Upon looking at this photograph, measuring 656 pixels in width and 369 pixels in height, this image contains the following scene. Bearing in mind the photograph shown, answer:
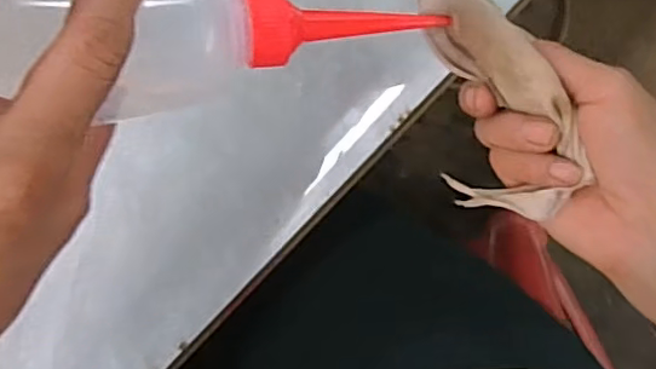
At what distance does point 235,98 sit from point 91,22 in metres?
0.167

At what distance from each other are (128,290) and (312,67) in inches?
5.77

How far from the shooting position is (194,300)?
14.90 inches

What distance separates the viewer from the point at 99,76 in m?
0.206

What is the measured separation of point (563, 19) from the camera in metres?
1.005

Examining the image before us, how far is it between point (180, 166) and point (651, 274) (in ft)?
0.786

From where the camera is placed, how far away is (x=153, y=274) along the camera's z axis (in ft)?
1.250

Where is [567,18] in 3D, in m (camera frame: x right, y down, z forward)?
(0.377, -0.261, 1.002)

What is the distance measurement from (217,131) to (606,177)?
204mm

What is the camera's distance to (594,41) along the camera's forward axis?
39.36 inches

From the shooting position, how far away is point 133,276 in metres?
0.383

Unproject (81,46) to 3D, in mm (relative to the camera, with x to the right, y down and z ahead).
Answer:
(-65, -39, 201)

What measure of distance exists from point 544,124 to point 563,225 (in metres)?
0.044

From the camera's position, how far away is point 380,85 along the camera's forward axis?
0.358 metres

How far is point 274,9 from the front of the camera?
9.84 inches

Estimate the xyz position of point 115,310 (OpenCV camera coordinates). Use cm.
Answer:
(-10.3, 6.1, 38.6)

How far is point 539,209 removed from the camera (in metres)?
0.281
